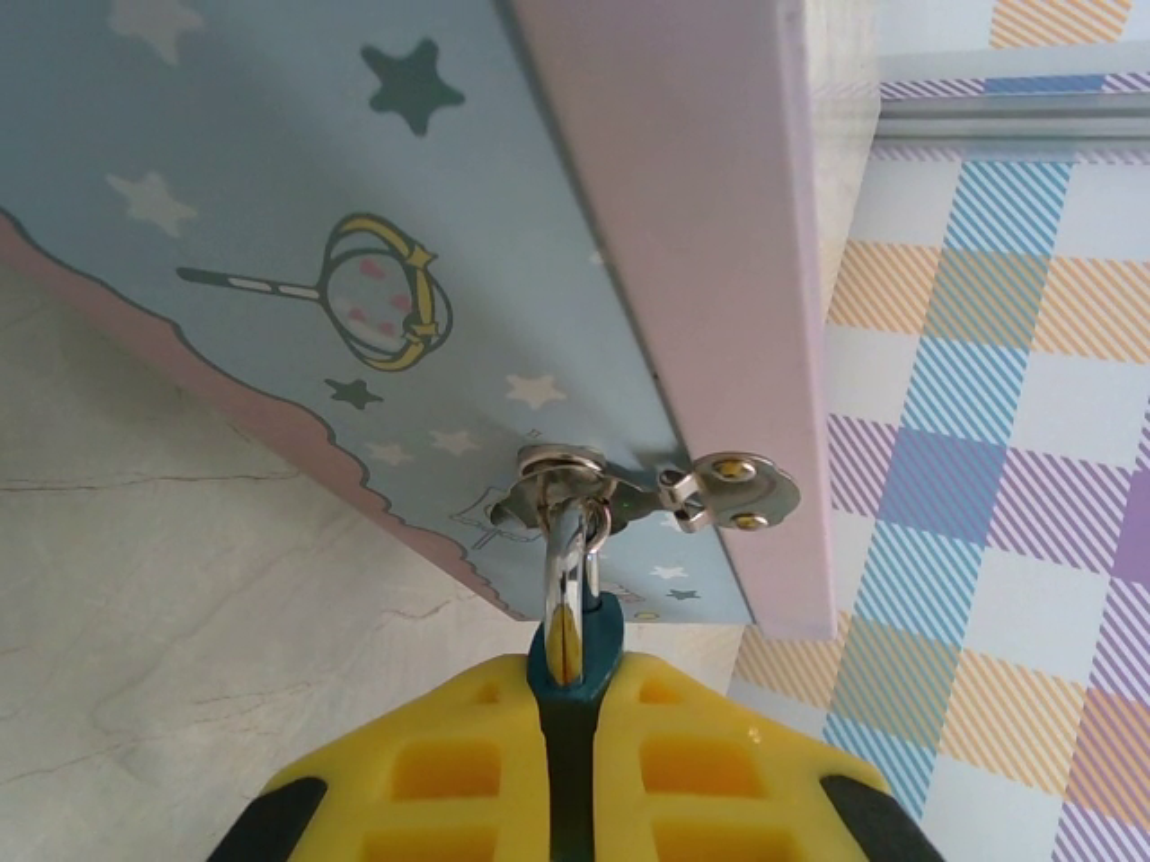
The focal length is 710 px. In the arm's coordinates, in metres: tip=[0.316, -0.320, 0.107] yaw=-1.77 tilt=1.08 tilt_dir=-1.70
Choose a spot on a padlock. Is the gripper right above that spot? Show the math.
Padlock: pixel (583, 633)
Going straight down, the gripper lands at: (160, 540)
Error right in the image ≈ -0.004 m
Error up in the image ≈ 0.015 m, ignoring height (the point only appears below the landing spot because of the viewpoint)
Image right, in the arm's axes = (cos(yaw), sin(yaw)) = (cos(-1.77), sin(-1.77)) = (-0.198, -0.980)
Image up, in the arm's axes = (-sin(yaw), cos(yaw)) = (0.980, -0.198)
Move = error right * image right + error up * image up = -0.004 * (-0.198, -0.980) + 0.015 * (0.980, -0.198) = (0.015, 0.001) m
Target = tip + move = (0.316, -0.320) + (0.015, 0.001) = (0.331, -0.319) m
Distance to move = sqrt(0.015^2 + 0.001^2) = 0.015 m
Lined up (within 0.02 m)? 0.015 < 0.02, so yes
